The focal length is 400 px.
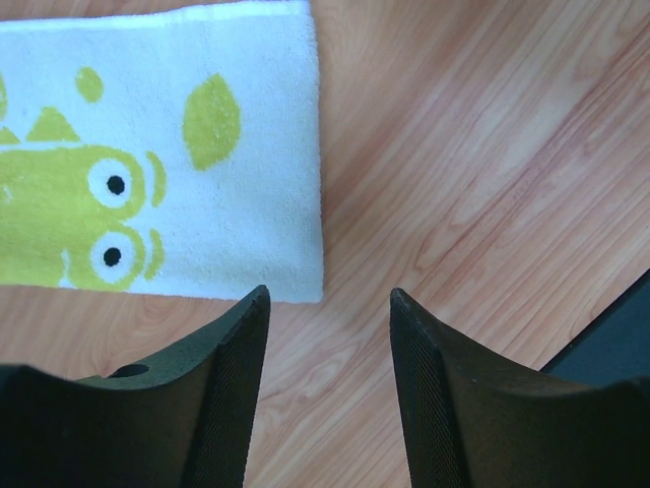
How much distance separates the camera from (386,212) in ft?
0.593

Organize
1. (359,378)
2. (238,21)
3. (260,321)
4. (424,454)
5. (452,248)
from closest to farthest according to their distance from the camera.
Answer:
(424,454) < (260,321) < (238,21) < (452,248) < (359,378)

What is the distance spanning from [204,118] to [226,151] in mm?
17

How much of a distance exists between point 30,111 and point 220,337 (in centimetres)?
17.1

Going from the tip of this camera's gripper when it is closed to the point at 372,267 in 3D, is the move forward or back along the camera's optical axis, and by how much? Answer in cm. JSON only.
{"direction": "forward", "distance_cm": 3.8}

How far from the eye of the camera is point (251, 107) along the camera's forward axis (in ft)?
0.547

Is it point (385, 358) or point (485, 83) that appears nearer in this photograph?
point (485, 83)

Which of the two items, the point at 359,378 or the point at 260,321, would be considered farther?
the point at 359,378

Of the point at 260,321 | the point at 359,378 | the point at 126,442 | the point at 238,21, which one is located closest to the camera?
the point at 126,442

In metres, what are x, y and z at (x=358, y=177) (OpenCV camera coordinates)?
(0.012, -0.031, 0.180)

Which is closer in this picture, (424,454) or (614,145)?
(424,454)

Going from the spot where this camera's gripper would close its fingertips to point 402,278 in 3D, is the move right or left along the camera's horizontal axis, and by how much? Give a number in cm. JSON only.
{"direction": "right", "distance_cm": 3.4}

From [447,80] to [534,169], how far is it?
0.052 meters

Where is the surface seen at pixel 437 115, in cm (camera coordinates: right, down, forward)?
(4.5, -5.6, 16.9)

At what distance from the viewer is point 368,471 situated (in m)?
0.210

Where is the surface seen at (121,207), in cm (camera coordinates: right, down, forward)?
(-10.1, -1.9, 18.9)

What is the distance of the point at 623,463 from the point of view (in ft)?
0.120

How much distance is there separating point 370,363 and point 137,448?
0.152 meters

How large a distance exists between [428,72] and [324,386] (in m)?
0.157

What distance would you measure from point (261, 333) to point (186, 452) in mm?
67

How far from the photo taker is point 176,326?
8.38 inches

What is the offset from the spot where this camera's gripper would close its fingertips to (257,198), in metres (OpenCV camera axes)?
(-0.032, -0.042, 0.026)

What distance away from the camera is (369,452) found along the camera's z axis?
0.680 ft

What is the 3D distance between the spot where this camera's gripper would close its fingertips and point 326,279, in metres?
0.043

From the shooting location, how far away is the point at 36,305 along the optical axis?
0.227 meters

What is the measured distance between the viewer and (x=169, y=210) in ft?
0.604

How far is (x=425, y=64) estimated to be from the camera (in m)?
0.165
